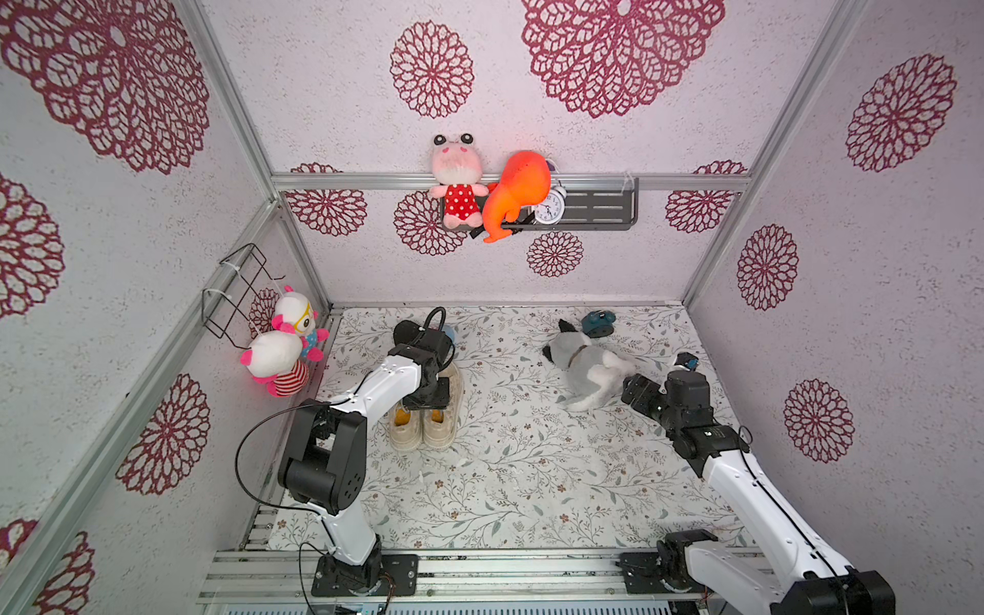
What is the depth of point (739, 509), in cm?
51.4
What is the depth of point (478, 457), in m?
0.915
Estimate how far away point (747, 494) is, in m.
0.501
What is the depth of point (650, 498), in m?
0.858
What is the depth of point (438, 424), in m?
0.875
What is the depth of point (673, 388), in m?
0.646
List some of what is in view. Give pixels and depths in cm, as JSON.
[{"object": "teal toy car", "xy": [596, 323], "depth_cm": 110.4}]
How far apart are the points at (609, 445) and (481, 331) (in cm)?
48.7
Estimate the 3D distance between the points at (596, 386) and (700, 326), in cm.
54.5
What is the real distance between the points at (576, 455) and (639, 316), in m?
0.534
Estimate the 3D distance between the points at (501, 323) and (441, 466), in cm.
48.2
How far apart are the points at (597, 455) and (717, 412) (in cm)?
35.3
